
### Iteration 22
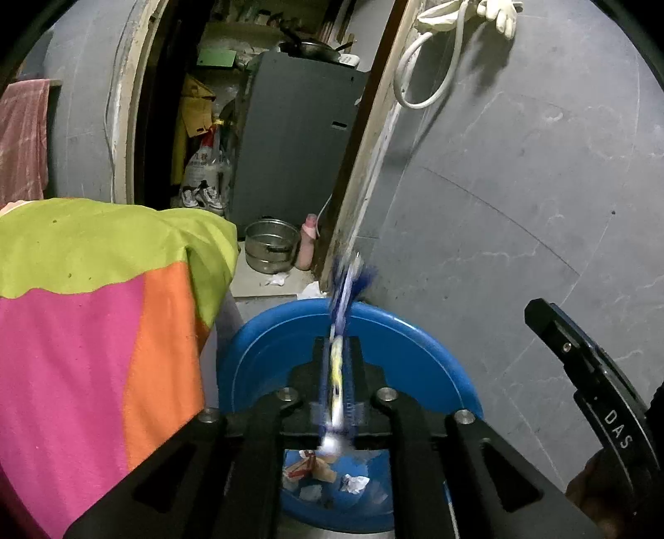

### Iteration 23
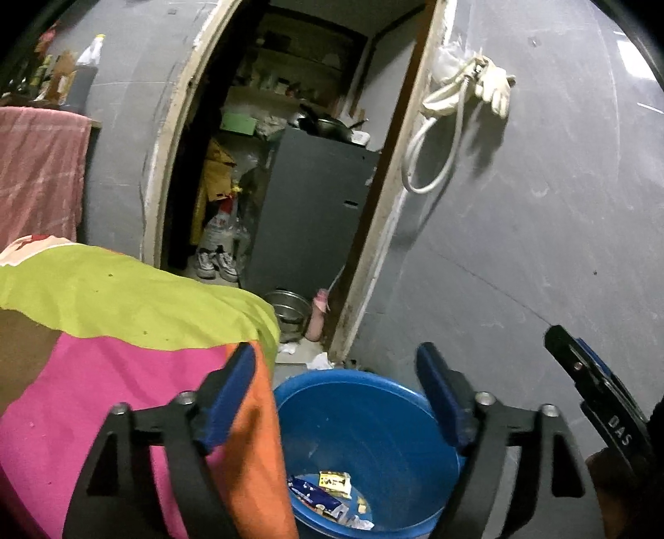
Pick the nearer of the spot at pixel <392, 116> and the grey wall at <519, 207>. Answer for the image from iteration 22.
Closer: the grey wall at <519, 207>
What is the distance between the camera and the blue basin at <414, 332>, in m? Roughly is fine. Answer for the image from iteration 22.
Roughly 0.31 m from the viewpoint.
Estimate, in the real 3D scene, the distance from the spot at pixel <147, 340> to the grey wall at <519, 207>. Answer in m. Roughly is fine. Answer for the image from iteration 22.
approx 0.60 m
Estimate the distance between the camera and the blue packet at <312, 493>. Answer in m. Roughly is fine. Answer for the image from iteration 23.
The depth is 0.32 m.
